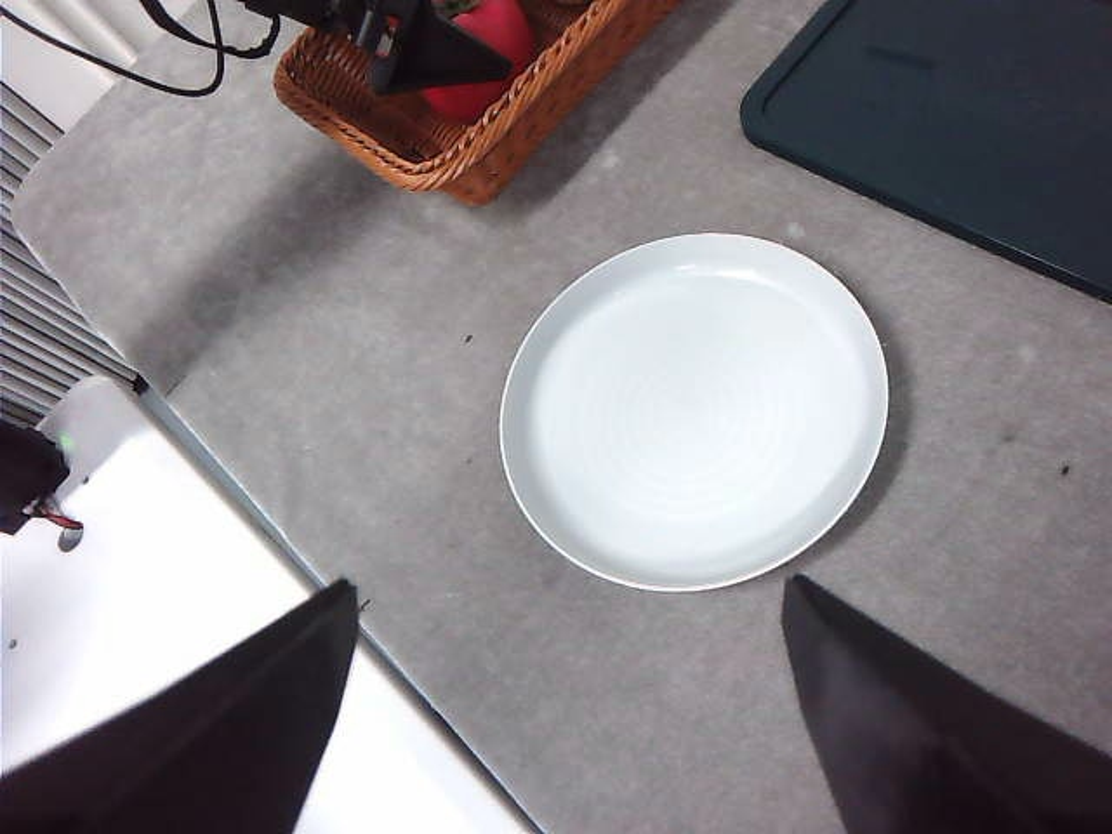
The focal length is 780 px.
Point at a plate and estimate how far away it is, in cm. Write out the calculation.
Position in the image: (697, 391)
Edge pixels: (501, 412), (885, 412)
Size in pixels = 885 - 501 = 384 px
Actual size ≈ 18.3 cm
Distance = focal length · actual size / size in pixels = 780 · 18.3 / 384 = 37.2 cm
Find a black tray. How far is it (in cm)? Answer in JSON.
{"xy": [959, 112], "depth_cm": 39.7}
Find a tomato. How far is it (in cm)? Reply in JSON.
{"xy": [457, 103], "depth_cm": 47.6}
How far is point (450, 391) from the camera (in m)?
0.441
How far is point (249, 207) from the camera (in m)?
0.564
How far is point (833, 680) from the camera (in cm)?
10.2
